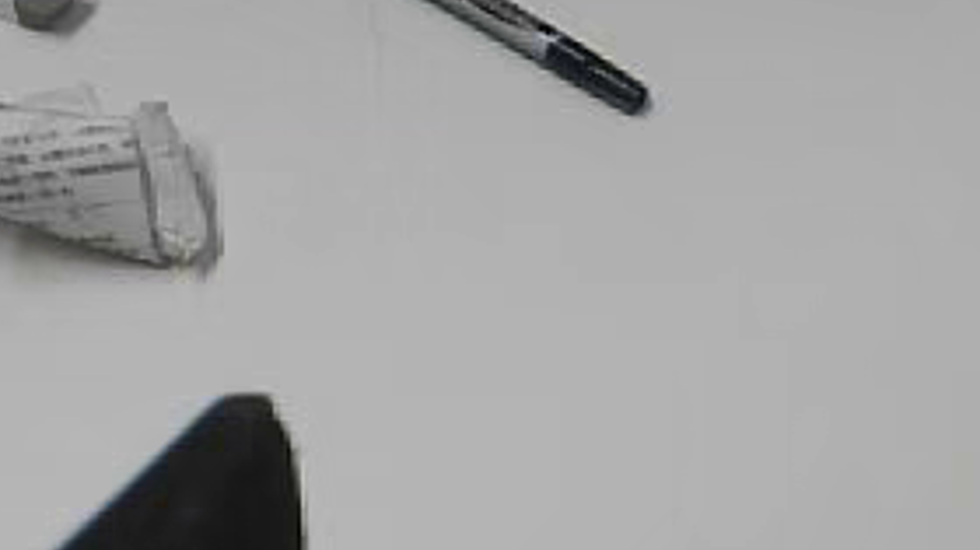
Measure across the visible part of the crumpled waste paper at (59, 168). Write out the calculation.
Real size: about 3.4 cm
Edge pixels: (49, 239), (70, 93)
Apparent size = sqrt((70 - 49)^2 + (239 - 93)^2) = 148 px
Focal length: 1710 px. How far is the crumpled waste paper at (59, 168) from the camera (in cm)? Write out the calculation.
Depth = focal length * real size / apparent size = 1710 * 3.4 / 148 = 39.3 cm
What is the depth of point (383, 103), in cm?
43.6
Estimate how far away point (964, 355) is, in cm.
39.8
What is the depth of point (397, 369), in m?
0.390
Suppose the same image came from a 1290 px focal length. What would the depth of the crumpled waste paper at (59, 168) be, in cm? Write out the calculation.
Depth = focal length * real size / apparent size = 1290 * 3.4 / 148 = 29.6 cm
